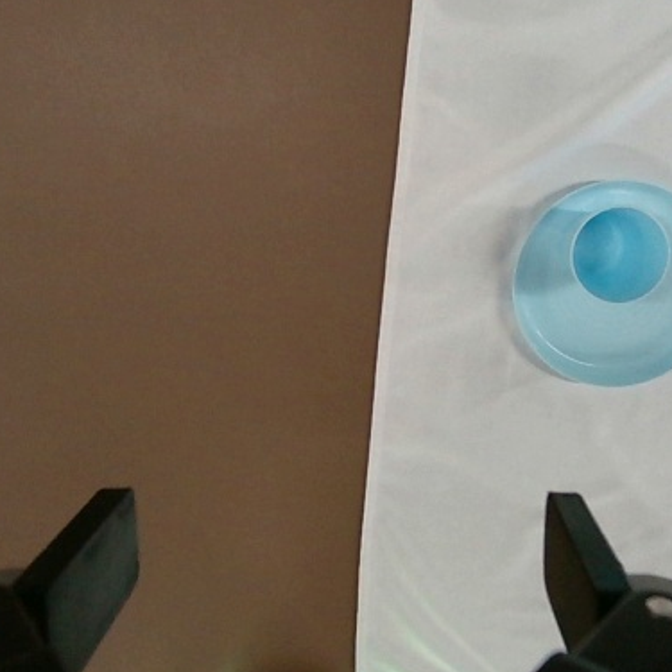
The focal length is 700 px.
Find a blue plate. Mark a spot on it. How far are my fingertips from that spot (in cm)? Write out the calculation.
Where the fingertips would meet: at (340, 532), depth ~ 16.4 cm
Blue plate: at (619, 280), depth ~ 59.4 cm
Ahead = object depth - fingertip depth = 59.4 - 16.4 = 43.0 cm
Right of the fingertips ~ 21.2 cm
Down from the fingertips ~ -5.3 cm
Straight-line distance = sqrt(ahead**2 + right**2 + down**2) = sqrt(43.0**2 + 21.2**2 + (-5.3)**2) = 48.2 cm
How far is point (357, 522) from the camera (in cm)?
65.6
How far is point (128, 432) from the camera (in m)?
0.644
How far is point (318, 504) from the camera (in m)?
0.654
